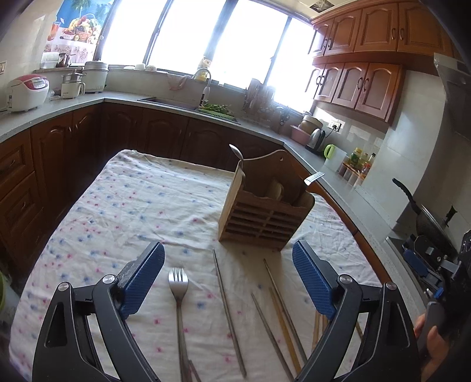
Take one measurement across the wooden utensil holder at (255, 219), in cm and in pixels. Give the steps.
True size ≈ 19.1 cm
Edge pixels: (255, 245), (285, 151)
Apparent size = √((285 − 255)² + (245 − 151)²) = 99 px
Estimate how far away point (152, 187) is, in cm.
40.6
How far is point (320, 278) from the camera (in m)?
0.074
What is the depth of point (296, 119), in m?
1.626
